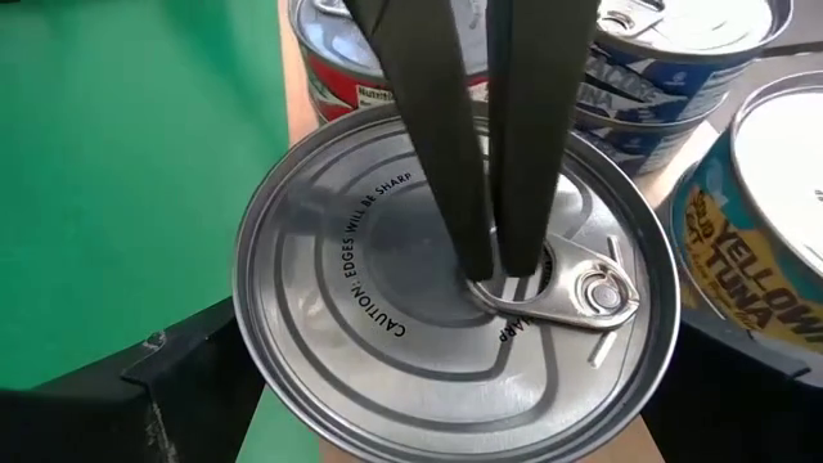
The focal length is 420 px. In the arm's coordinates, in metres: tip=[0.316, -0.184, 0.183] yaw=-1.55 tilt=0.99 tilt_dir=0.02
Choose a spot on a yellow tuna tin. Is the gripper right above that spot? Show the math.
Yellow tuna tin: at (765, 245)
Going straight down, the gripper lands at: (451, 303)
Gap right in the image: about 0.070 m
Gap up in the image: about 0.004 m
Image right, in the arm's axes = (cos(yaw), sin(yaw)) = (cos(-1.55), sin(-1.55)) = (0.021, -1.000)
Image up, in the arm's axes = (-sin(yaw), cos(yaw)) = (1.000, 0.021)
Move = gap right * image right + gap up * image up = 0.070 * (0.021, -1.000) + 0.004 * (1.000, 0.021) = (0.005, -0.070) m
Target = tip + move = (0.316, -0.184) + (0.005, -0.070) = (0.321, -0.254) m
Length of the move = sqrt(0.005^2 + (-0.070)^2) = 0.070 m
Lined up (within 0.02 m)? 0.070 >= 0.02, so no
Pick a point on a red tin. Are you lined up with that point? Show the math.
Red tin: at (342, 71)
Going straight down, the gripper lands at: (451, 303)
Gap right in the image: about -0.033 m
Gap up in the image: about 0.068 m
Image right, in the arm's axes = (cos(yaw), sin(yaw)) = (cos(-1.55), sin(-1.55)) = (0.021, -1.000)
Image up, in the arm's axes = (-sin(yaw), cos(yaw)) = (1.000, 0.021)
Move = gap right * image right + gap up * image up = -0.033 * (0.021, -1.000) + 0.068 * (1.000, 0.021) = (0.067, 0.034) m
Target = tip + move = (0.316, -0.184) + (0.067, 0.034) = (0.383, -0.150) m
Length of the move = sqrt(0.067^2 + 0.034^2) = 0.075 m
Lined up (within 0.02 m)? 0.075 >= 0.02, so no
